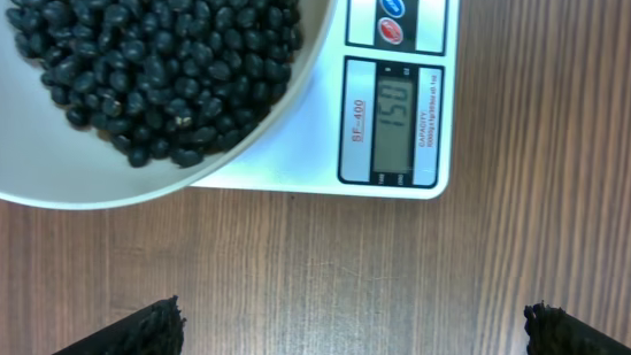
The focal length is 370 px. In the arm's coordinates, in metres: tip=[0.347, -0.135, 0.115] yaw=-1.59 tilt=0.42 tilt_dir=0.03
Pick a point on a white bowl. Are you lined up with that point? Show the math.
White bowl: pixel (62, 170)
Spot straight below the gripper: (365, 241)
Gap right in the image ≈ -0.120 m
Gap up in the image ≈ 0.038 m
Image right, in the arm's axes = (cos(yaw), sin(yaw)) = (cos(-1.59), sin(-1.59)) = (-0.019, -1.000)
Image up, in the arm's axes = (-sin(yaw), cos(yaw)) = (1.000, -0.019)
Move = gap right · image right + gap up · image up = -0.120 · (-0.019, -1.000) + 0.038 · (1.000, -0.019) = (0.040, 0.119) m
Goal = tip + move = (0.347, -0.135) + (0.040, 0.119) = (0.387, -0.016) m
Length of the move = √(0.040² + 0.119²) = 0.126 m
Lined up (within 0.02 m)? 0.126 ≥ 0.02, so no
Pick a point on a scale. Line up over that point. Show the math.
Scale: pixel (361, 141)
Spot straight below the gripper: (365, 241)
Gap right in the image ≈ -0.003 m
Gap up in the image ≈ 0.056 m
Image right, in the arm's axes = (cos(yaw), sin(yaw)) = (cos(-1.59), sin(-1.59)) = (-0.019, -1.000)
Image up, in the arm's axes = (-sin(yaw), cos(yaw)) = (1.000, -0.019)
Move = gap right · image right + gap up · image up = -0.003 · (-0.019, -1.000) + 0.056 · (1.000, -0.019) = (0.056, 0.002) m
Goal = tip + move = (0.347, -0.135) + (0.056, 0.002) = (0.403, -0.133) m
Length of the move = √(0.056² + 0.002²) = 0.056 m
Lined up before the move (within 0.02 m)? 0.056 ≥ 0.02, so no
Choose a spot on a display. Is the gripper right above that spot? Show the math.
Display: pixel (392, 144)
Spot straight below the gripper: (365, 241)
Gap right in the image ≈ 0.014 m
Gap up in the image ≈ 0.055 m
Image right, in the arm's axes = (cos(yaw), sin(yaw)) = (cos(-1.59), sin(-1.59)) = (-0.019, -1.000)
Image up, in the arm's axes = (-sin(yaw), cos(yaw)) = (1.000, -0.019)
Move = gap right · image right + gap up · image up = 0.014 · (-0.019, -1.000) + 0.055 · (1.000, -0.019) = (0.055, -0.015) m
Goal = tip + move = (0.347, -0.135) + (0.055, -0.015) = (0.402, -0.150) m
Length of the move = √(0.055² + (-0.015)²) = 0.057 m
Lined up (within 0.02 m)? 0.057 ≥ 0.02, so no
